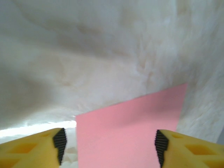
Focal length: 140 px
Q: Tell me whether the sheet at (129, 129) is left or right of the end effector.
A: Right, as far as I can tell.
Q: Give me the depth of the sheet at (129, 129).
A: Roughly 17.9cm from the viewpoint.
